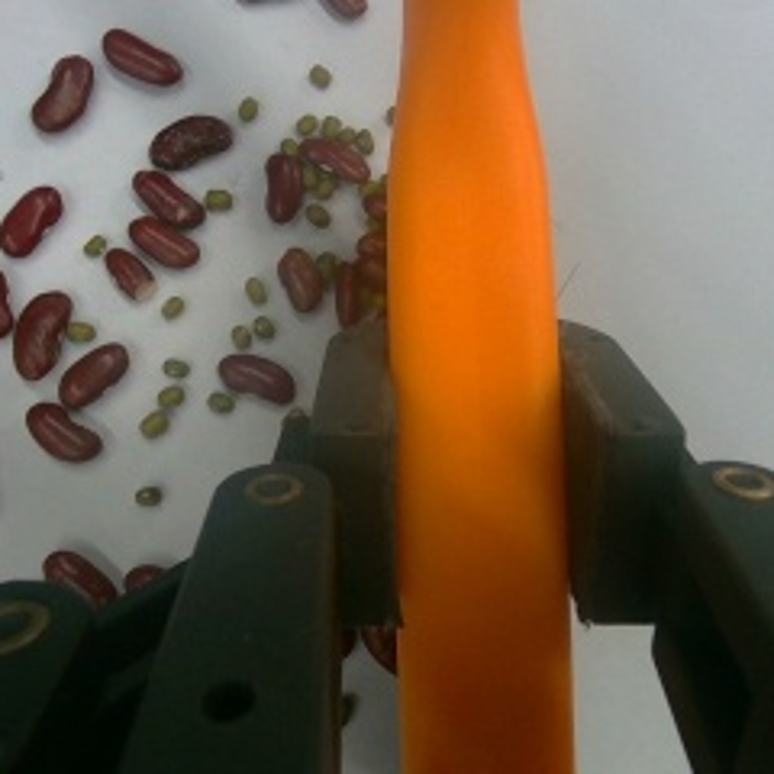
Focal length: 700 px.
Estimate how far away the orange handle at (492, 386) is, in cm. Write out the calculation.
Real size ≈ 1.8 cm
Endpoints: (398, 389), (560, 384)
Size in pixels = √((560 − 398)² + (389 − 384)²) = 162 px
Distance from the camera = focal length × real size / size in pixels = 700 × 1.8 / 162 = 7.8 cm
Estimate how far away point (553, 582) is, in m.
0.079
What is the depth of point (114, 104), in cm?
14.7
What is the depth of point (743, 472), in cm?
7.2
